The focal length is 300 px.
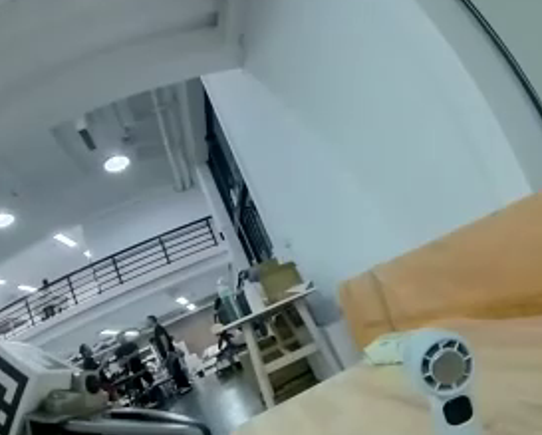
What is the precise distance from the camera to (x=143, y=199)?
6150 mm

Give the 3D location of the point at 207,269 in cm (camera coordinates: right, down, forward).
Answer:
(-128.1, 99.0, 595.3)

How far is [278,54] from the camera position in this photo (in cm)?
170.5

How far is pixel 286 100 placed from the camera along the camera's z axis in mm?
1779

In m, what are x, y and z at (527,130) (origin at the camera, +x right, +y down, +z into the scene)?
(0.651, -0.278, 0.651)

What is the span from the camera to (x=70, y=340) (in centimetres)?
490.4

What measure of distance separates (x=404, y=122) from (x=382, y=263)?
61.0 cm

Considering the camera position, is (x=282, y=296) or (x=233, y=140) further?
(x=233, y=140)

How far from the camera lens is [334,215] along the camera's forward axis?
1.609m

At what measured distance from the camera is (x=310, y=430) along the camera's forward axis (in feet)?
1.616

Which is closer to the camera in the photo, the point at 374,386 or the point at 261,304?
the point at 374,386

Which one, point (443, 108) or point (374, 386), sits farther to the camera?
point (443, 108)

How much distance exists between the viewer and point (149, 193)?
621.5 cm

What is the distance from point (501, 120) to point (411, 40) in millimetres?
359

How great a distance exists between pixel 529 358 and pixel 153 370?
531.0 centimetres

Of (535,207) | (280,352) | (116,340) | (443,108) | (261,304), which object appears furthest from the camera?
(116,340)

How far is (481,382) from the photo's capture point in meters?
0.372

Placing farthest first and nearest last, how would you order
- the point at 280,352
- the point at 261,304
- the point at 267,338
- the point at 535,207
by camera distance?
the point at 267,338 > the point at 280,352 > the point at 261,304 > the point at 535,207

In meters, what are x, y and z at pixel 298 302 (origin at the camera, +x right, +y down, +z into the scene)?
(0.161, 0.500, 1.724)

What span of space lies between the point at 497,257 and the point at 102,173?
22.258ft

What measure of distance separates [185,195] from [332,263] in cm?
515.0

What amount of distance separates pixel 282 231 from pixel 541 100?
205.7 cm

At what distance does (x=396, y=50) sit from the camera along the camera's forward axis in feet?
2.932
